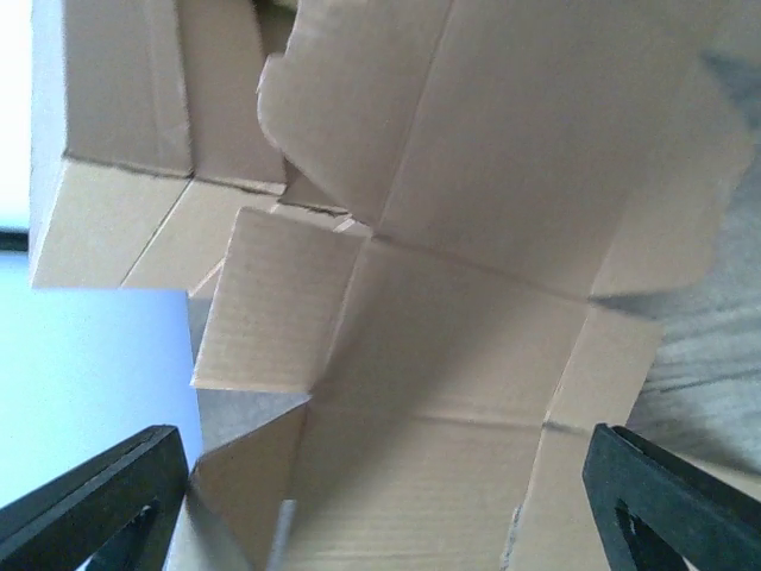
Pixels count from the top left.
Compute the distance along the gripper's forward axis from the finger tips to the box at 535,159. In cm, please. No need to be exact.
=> 8 centimeters
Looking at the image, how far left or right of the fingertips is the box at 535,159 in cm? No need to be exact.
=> 5 centimeters to the right
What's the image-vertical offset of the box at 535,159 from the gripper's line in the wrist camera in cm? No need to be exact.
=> 5 centimeters up
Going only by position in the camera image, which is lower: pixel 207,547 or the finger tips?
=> pixel 207,547
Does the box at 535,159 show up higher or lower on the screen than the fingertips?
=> higher
